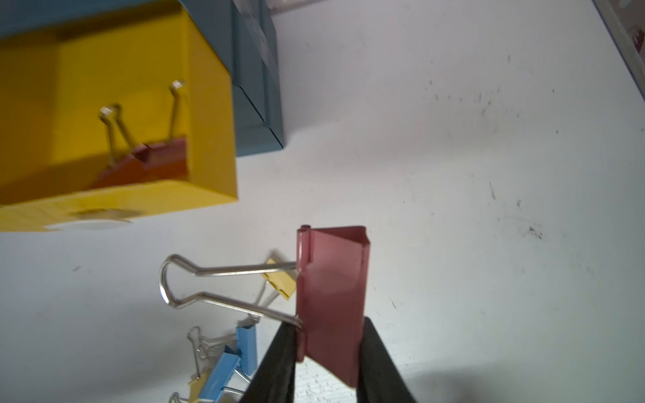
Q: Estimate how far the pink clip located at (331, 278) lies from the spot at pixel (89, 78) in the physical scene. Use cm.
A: 29.7 cm
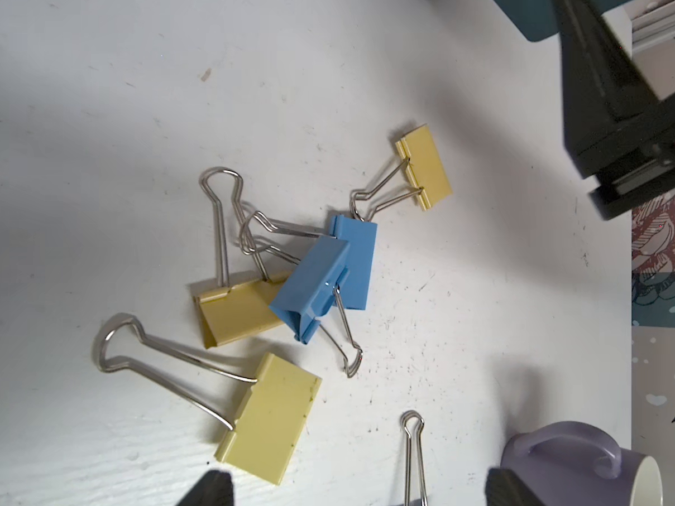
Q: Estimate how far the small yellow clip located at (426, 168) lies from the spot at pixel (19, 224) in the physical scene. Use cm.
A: 22.4 cm
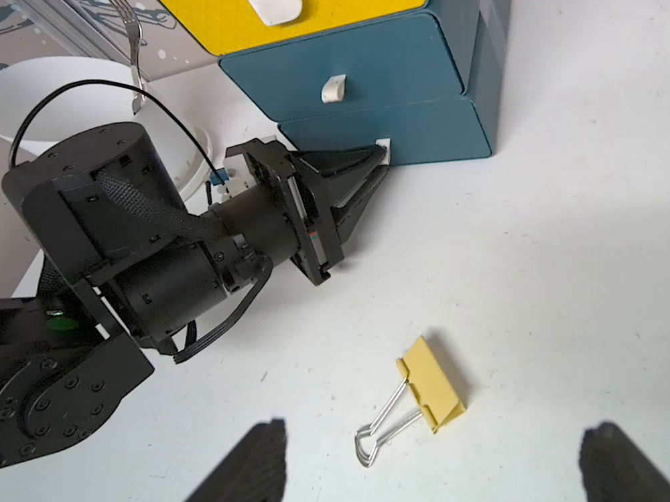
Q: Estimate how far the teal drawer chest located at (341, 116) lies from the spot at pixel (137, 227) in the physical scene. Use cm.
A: 17.4 cm
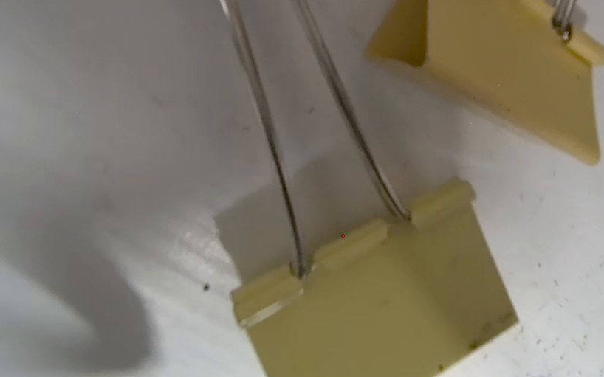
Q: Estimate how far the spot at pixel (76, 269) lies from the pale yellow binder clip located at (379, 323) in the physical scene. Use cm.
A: 5.7 cm
